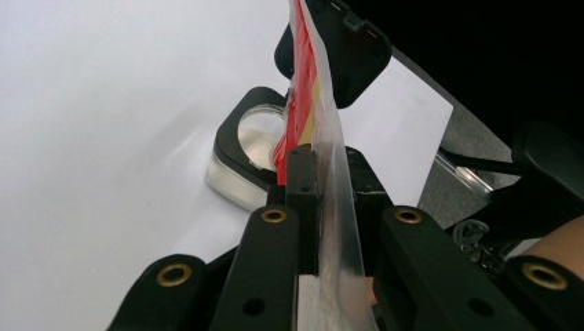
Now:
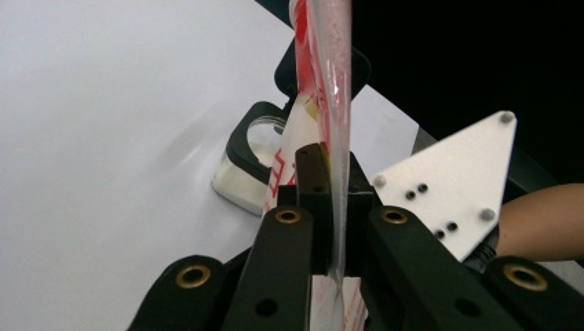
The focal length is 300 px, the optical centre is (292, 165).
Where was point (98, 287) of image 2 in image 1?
[76, 291]
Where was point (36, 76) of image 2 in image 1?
[14, 53]
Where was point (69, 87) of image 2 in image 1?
[51, 66]
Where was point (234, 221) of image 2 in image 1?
[229, 219]
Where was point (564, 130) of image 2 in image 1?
out of view
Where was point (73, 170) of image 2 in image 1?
[53, 161]
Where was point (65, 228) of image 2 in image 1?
[43, 226]
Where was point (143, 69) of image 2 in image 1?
[136, 44]
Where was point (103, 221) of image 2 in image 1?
[85, 218]
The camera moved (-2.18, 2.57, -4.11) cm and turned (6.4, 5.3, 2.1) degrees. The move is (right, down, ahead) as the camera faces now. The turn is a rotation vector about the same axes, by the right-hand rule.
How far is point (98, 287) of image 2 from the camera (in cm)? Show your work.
In image 1: (76, 291)
Lens distortion: small
Corrected for the turn = (76, 291) rotated by (-6.4, -5.3, -2.1) degrees = (22, 354)
Shift in x = 22 - 98 = -76 px
Pixels from centre = 22 - 292 = -270 px
Depth = (focal length × move right - pixels from centre × move ahead) / shift = (300 × (-2.18) - (-270) × (-4.11)) / (-76) = (-654 - 1109.7) / (-76) = -1763.7 / (-76) = 23.2 cm
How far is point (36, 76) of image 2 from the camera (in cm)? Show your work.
In image 1: (14, 53)
Lens distortion: small
Corrected for the turn = (14, 53) rotated by (-6.4, -5.3, -2.1) degrees = (-35, 92)
Shift in x = -35 - 36 = -71 px
Pixels from centre = -35 - 292 = -327 px
Depth = (focal length × move right - pixels from centre × move ahead) / shift = (300 × (-2.18) - (-327) × (-4.11)) / (-71) = (-654 - 1343.97) / (-71) = -1997.97 / (-71) = 28.1 cm
